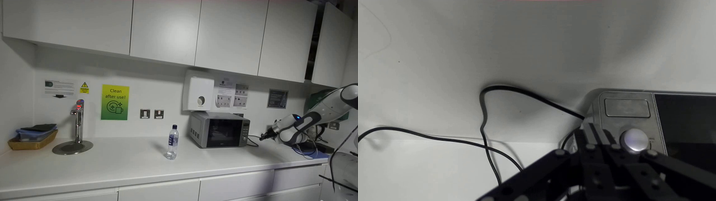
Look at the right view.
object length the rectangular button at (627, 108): 2 in
